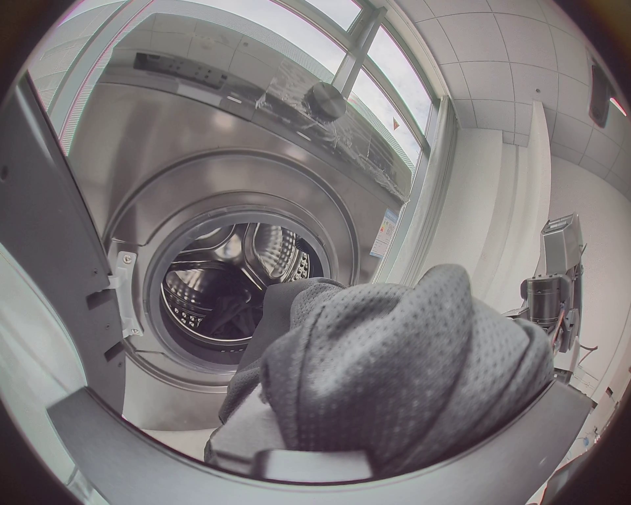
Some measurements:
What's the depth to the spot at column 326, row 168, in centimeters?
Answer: 23.9
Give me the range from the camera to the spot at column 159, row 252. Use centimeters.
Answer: 16.0
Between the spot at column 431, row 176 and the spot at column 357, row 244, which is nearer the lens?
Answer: spot at column 357, row 244
